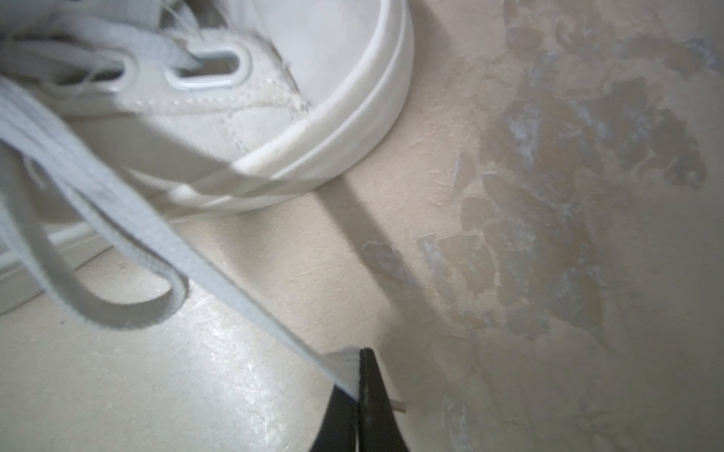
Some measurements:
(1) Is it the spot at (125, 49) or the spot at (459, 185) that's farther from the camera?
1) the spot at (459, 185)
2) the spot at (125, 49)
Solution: 1
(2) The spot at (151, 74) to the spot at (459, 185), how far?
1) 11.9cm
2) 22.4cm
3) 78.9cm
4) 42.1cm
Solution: 1
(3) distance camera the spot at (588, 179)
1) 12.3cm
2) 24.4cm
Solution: 1
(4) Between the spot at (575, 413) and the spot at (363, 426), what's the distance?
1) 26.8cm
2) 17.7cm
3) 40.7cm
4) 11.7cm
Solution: 4
